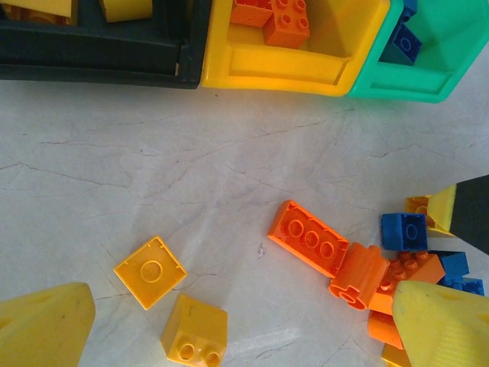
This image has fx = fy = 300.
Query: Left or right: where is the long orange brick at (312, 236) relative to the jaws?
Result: Right.
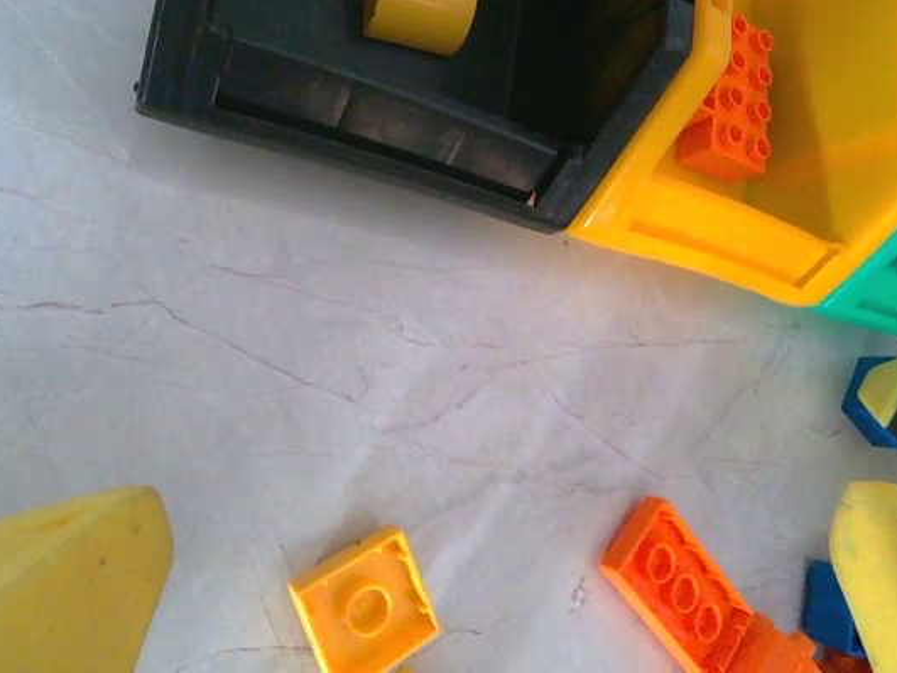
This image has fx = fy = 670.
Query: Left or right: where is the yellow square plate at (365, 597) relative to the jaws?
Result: Left.
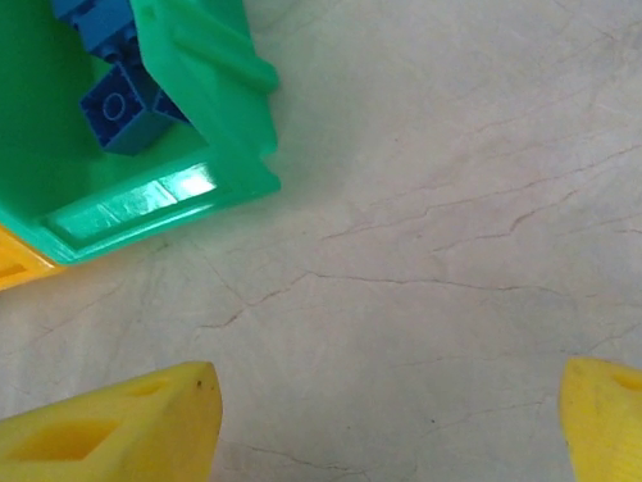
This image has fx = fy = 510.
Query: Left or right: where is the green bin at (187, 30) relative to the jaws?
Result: Left.
